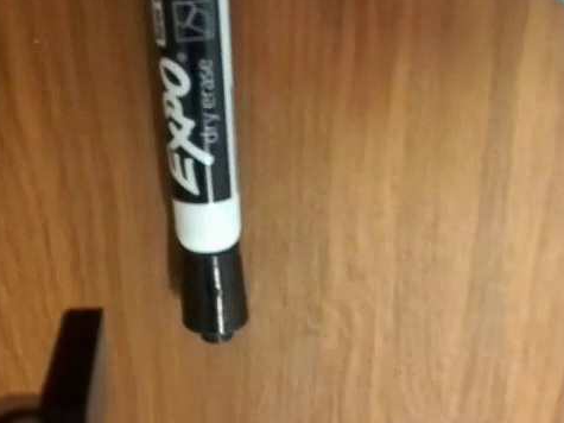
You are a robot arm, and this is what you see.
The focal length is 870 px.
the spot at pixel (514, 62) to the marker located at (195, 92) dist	8.1cm
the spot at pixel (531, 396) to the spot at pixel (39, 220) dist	15.1cm
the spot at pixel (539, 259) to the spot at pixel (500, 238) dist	1.3cm
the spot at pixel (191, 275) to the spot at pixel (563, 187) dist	10.0cm
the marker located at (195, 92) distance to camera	20.1cm
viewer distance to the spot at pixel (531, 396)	26.3cm
